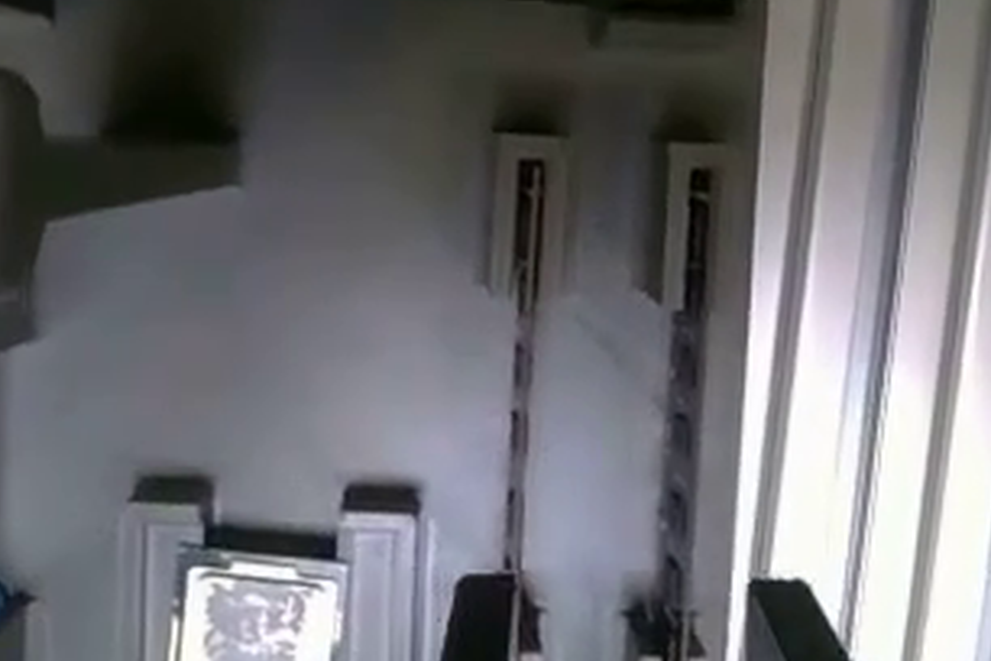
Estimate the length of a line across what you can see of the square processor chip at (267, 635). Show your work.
True span: about 3.6 cm
Edges: (175, 624), (339, 644)
Span in pixels = sqrt((339 - 175)^2 + (644 - 624)^2) = 165 px
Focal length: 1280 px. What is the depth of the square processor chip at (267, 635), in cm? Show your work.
Distance = focal length * true span / span in pixels = 1280 * 3.6 / 165 = 27.9 cm
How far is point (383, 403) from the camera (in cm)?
28.8
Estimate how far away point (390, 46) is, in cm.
28.2
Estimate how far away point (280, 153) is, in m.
0.283
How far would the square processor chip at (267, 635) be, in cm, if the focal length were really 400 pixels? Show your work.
Distance = focal length * true span / span in pixels = 400 * 3.6 / 165 = 8.7 cm
